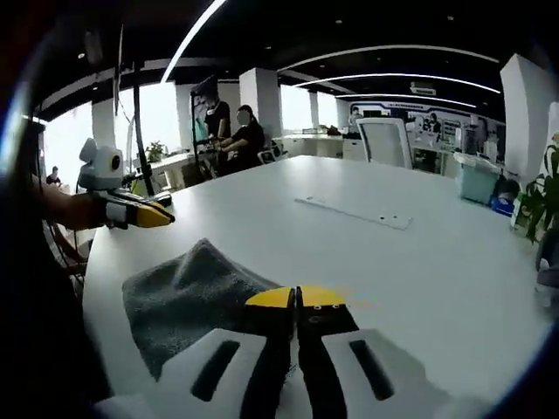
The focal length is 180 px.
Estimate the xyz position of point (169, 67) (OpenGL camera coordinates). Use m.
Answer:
(-2.293, 2.605, -2.240)

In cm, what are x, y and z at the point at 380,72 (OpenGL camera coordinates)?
(242.9, 348.6, -356.8)

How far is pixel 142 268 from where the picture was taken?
24.2cm

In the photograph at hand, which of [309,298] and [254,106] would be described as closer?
[309,298]

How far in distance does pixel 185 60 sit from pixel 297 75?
3.188 metres

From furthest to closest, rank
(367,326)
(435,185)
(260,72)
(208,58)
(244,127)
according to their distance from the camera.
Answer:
(260,72)
(208,58)
(244,127)
(435,185)
(367,326)

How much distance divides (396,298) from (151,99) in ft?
16.297

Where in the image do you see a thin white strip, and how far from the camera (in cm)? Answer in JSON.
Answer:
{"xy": [354, 212], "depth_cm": 39.9}

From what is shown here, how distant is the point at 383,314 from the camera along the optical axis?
0.161 metres

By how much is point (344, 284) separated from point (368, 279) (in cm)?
3.4

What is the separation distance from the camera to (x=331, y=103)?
597.5 centimetres

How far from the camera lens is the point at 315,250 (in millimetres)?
290

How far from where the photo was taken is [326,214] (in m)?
0.403

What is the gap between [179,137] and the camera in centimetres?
363.5

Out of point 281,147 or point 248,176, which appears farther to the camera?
point 281,147

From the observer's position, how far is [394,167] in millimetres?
805

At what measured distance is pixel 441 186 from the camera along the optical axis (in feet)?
1.727

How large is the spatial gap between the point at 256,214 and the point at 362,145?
2421 mm

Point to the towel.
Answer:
(188, 292)
